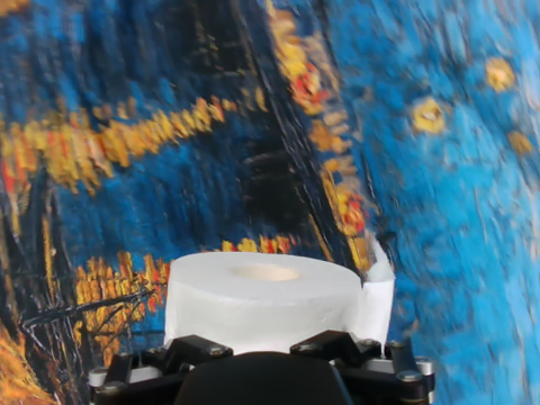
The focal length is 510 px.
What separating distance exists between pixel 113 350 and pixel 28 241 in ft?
0.341

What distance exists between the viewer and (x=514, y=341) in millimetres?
400

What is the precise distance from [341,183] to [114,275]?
18.7cm

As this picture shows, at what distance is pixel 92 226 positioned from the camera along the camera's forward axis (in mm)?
384

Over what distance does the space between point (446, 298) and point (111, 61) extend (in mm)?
314

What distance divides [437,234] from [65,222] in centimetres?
28.5

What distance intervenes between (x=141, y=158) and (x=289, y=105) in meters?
0.120

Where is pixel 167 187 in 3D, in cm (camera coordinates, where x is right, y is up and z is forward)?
(-7.8, 1.2, 38.6)

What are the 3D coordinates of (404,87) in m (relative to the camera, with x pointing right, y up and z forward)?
(0.104, 0.089, 0.394)

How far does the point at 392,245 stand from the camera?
1.299 ft

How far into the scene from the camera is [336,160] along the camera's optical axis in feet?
1.292

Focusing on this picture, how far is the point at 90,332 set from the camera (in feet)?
1.259

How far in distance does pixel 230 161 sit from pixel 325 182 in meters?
0.076

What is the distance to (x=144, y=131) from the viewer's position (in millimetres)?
386

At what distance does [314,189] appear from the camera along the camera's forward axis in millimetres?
393

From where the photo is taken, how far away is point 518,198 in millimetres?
400

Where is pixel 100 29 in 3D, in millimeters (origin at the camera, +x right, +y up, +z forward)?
(-127, 129, 382)

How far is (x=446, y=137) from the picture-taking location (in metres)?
0.397
